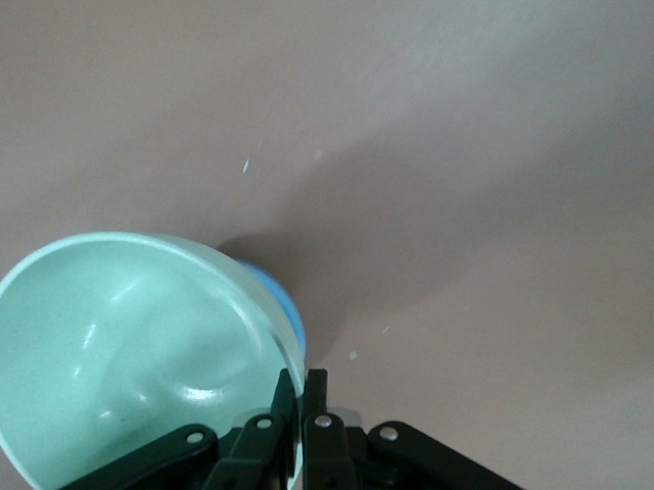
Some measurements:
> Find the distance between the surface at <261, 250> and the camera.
Around 12.9 inches.
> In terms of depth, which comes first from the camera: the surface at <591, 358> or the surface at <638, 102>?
The surface at <638, 102>.
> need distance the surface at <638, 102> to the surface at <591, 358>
Around 8.1 inches.
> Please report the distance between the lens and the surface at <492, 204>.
Around 12.2 inches.
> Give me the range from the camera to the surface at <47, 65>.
Around 11.8 inches.
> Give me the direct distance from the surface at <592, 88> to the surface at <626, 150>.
Around 2.1 inches.
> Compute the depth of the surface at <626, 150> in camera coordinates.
Around 11.6 inches.
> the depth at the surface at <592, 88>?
Around 11.3 inches.
